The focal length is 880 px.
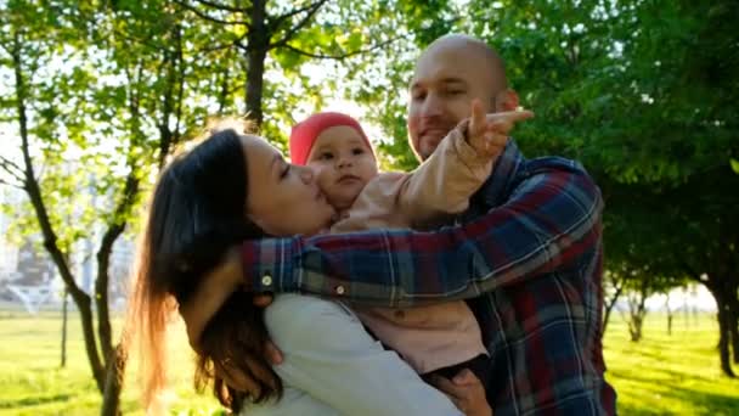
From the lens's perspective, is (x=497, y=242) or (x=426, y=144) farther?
(x=426, y=144)

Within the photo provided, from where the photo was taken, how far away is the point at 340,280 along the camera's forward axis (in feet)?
5.73

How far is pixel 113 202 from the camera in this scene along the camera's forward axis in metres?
12.4

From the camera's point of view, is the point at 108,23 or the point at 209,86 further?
the point at 209,86

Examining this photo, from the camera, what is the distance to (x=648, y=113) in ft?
25.8

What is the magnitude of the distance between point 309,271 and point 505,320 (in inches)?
17.7

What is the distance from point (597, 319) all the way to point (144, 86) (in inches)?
316

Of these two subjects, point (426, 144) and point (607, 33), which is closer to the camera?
point (426, 144)

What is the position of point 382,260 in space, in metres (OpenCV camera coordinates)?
(0.03, 0.11, 1.78)

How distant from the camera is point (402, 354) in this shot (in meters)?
1.76

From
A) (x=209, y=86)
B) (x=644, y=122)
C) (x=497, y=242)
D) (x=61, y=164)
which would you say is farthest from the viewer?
(x=61, y=164)

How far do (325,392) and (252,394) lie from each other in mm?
204

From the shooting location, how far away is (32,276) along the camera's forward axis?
63938 millimetres

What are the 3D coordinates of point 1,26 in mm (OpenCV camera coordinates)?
(-4401, -2175, 10578)

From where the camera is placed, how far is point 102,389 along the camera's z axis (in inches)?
467

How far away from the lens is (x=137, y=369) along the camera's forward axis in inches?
81.2

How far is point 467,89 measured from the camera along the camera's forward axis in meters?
2.23

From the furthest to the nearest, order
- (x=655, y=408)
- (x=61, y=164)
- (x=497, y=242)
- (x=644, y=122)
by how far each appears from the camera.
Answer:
(x=655, y=408) → (x=61, y=164) → (x=644, y=122) → (x=497, y=242)

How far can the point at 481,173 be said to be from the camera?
5.91 feet

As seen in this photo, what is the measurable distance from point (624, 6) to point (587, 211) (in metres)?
5.98

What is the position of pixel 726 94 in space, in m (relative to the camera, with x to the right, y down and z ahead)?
(2.66, -0.85, 6.60)

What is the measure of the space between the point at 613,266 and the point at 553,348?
94.2 ft

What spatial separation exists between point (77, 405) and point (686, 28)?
15.7 m
